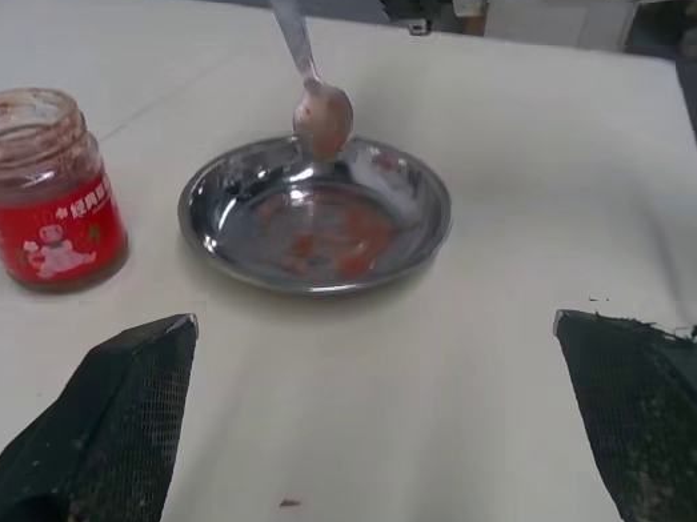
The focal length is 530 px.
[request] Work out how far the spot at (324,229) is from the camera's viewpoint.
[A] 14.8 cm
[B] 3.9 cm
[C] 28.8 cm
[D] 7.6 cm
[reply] C
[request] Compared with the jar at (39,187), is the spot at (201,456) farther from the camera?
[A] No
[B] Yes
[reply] A
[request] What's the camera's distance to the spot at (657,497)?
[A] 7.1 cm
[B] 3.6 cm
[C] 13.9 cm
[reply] A
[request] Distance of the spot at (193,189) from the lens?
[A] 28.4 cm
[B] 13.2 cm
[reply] A
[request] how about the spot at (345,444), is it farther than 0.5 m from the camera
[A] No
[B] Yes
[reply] A
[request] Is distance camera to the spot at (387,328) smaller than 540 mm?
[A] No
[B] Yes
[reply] B
